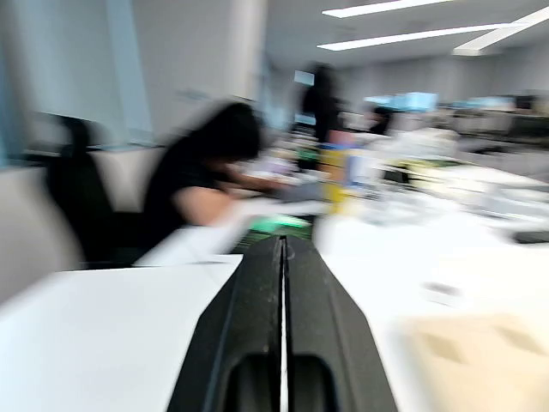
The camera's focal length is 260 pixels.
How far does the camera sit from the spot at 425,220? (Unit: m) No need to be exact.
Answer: 0.69
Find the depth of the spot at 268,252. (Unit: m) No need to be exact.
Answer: 0.08
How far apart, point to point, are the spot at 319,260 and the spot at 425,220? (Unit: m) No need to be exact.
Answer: 0.72
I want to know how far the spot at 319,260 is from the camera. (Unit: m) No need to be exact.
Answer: 0.08
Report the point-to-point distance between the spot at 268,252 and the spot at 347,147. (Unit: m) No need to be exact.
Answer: 0.69
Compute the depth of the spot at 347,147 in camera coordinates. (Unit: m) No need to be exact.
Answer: 0.71
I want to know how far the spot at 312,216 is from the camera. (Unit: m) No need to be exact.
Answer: 0.80
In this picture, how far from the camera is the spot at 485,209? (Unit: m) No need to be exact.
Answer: 0.67
